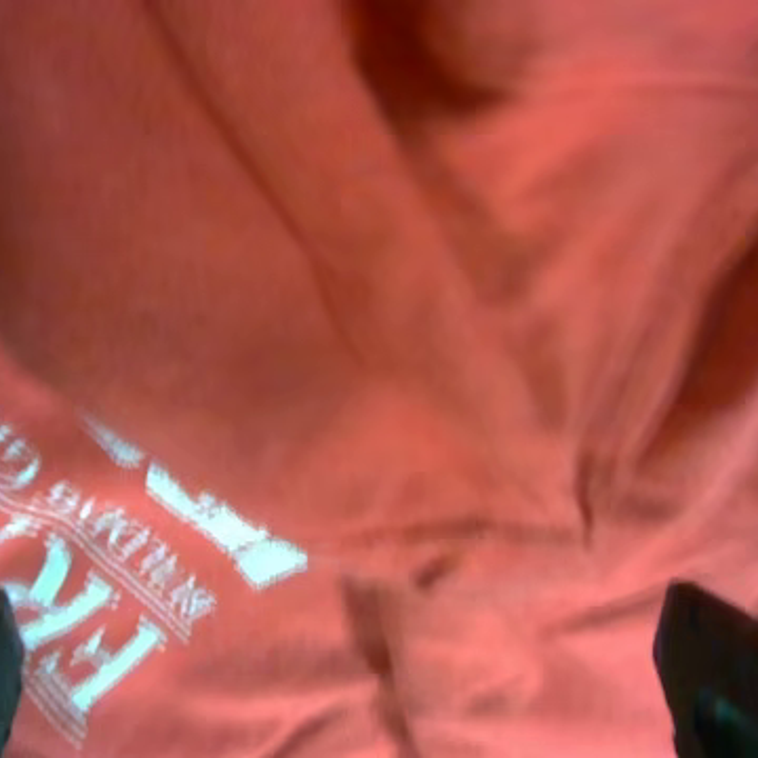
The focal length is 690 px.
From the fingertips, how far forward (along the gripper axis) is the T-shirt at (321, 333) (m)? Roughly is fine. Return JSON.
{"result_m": 0.06}
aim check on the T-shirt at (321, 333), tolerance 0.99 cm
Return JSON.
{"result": false}
